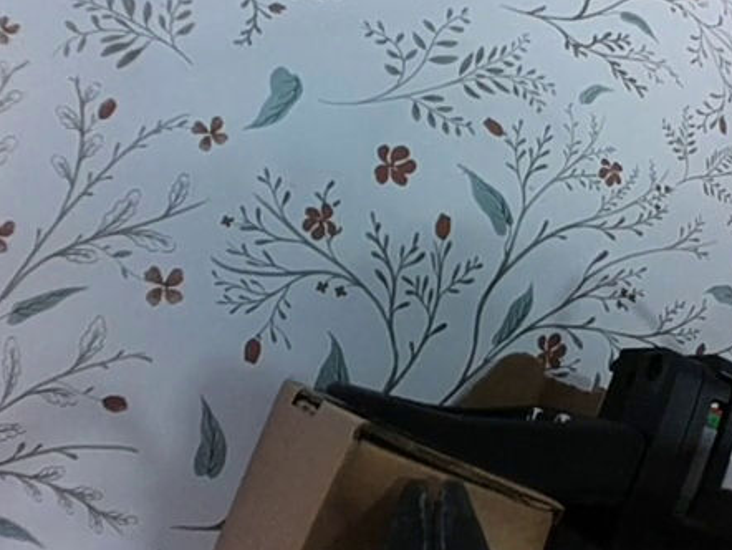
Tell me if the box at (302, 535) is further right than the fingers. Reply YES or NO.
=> NO.
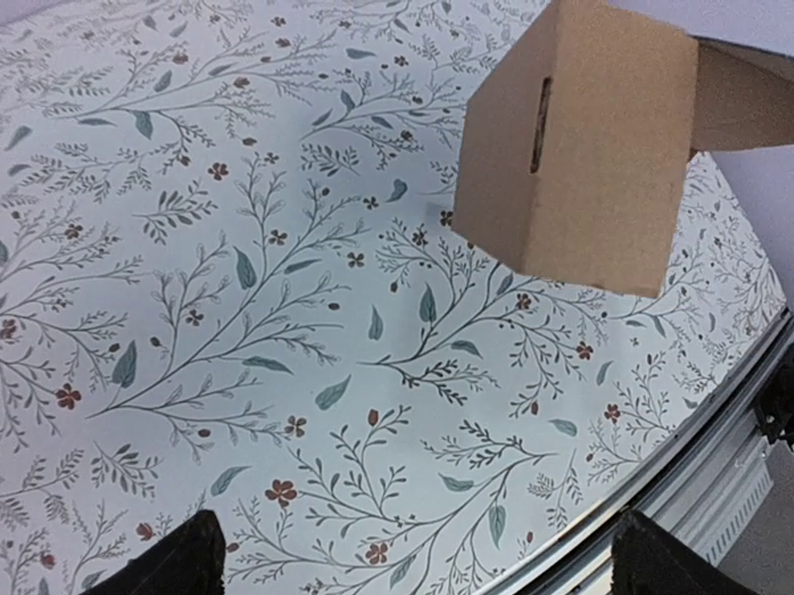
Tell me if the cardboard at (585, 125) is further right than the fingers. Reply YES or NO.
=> YES.
